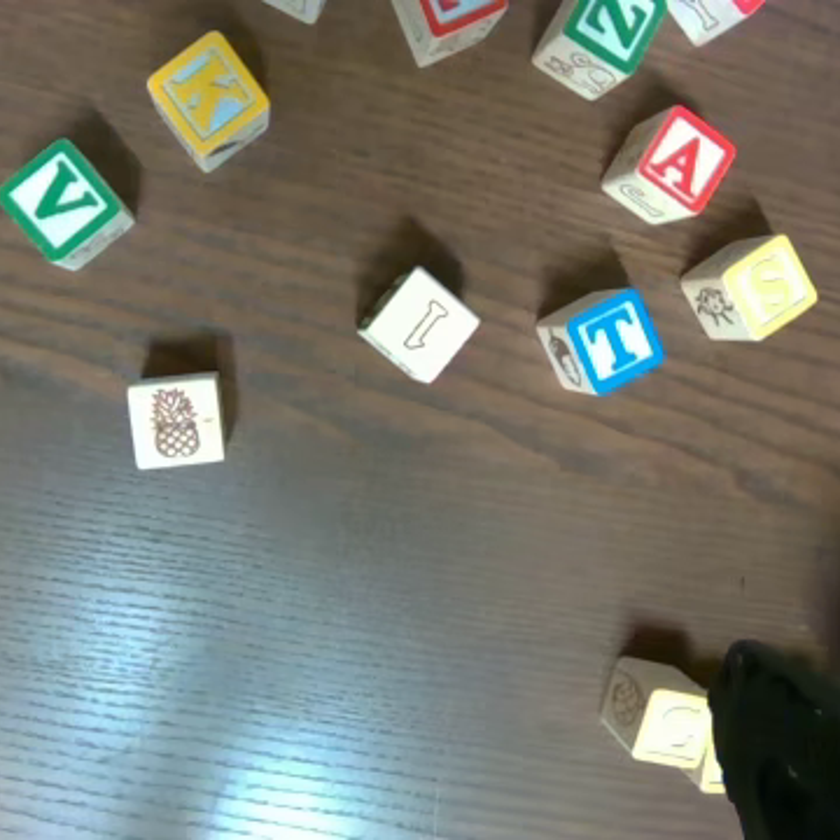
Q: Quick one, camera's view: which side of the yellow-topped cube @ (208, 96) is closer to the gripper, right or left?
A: Right
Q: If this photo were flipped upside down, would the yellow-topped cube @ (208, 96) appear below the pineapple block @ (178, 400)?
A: Yes
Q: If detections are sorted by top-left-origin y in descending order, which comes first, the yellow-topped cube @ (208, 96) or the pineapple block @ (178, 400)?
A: The pineapple block
